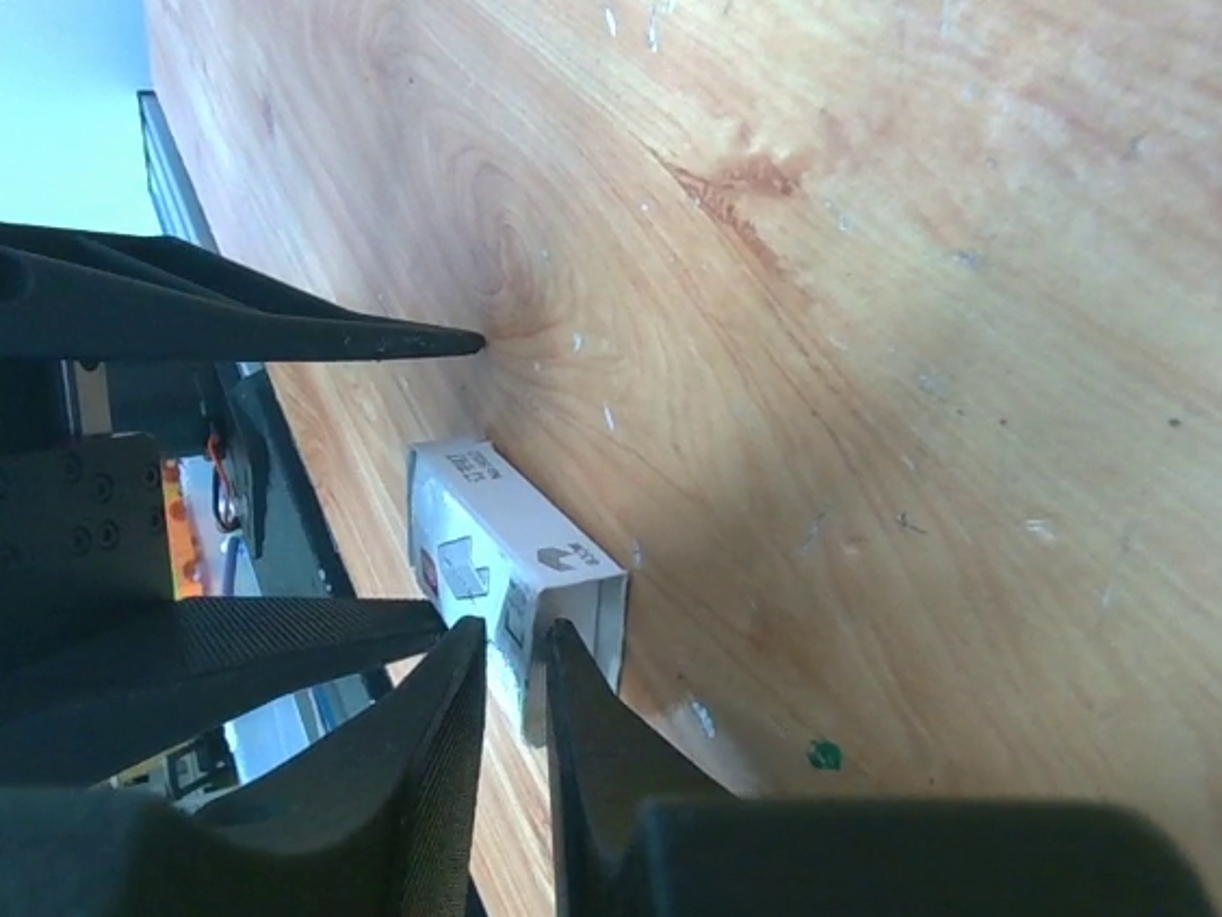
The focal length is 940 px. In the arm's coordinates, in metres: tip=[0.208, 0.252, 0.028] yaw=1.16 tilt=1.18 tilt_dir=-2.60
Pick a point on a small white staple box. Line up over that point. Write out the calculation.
Small white staple box: pixel (512, 569)
Going straight down, the gripper lands at: (603, 619)
Gap right in the picture ≈ -0.003 m
Gap up in the picture ≈ 0.010 m
Picture right, in the arm's axes = (cos(yaw), sin(yaw)) = (cos(1.16), sin(1.16)) = (0.399, 0.917)
Picture up, in the arm's axes = (-sin(yaw), cos(yaw)) = (-0.917, 0.399)
Move = gap right × picture right + gap up × picture up = -0.003 × (0.399, 0.917) + 0.010 × (-0.917, 0.399) = (-0.010, 0.001) m
Goal = tip + move = (0.208, 0.252) + (-0.010, 0.001) = (0.198, 0.253) m
Distance to move = √((-0.010)² + 0.001²) = 0.010 m
Lined up already (within 0.02 m)? 0.010 < 0.02, so yes
